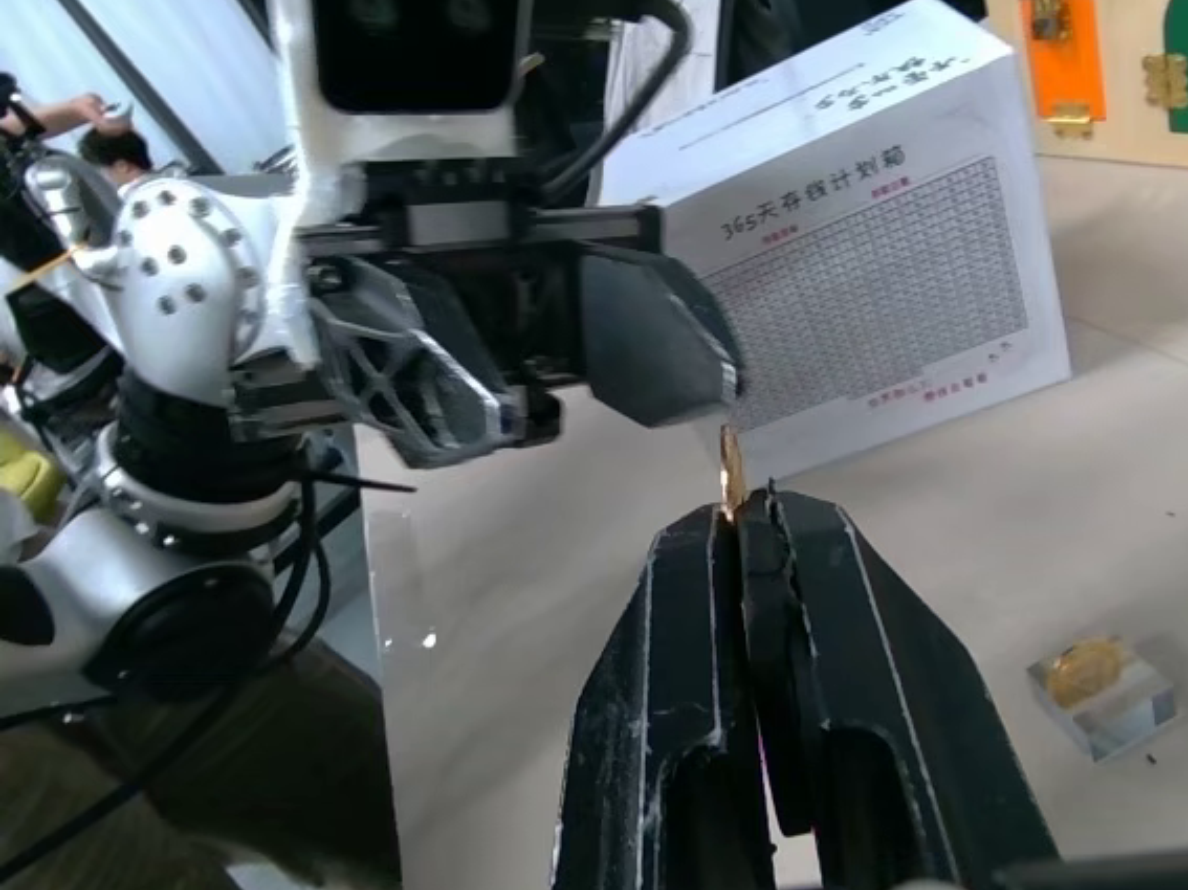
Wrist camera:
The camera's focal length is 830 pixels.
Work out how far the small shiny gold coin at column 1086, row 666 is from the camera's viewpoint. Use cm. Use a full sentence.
The depth of the small shiny gold coin at column 1086, row 666 is 24.1 centimetres.

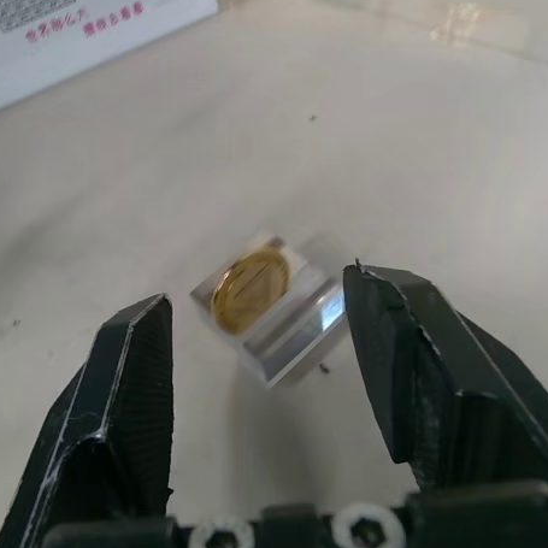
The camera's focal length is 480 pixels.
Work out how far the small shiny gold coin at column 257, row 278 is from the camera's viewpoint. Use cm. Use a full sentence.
The depth of the small shiny gold coin at column 257, row 278 is 12.4 centimetres.

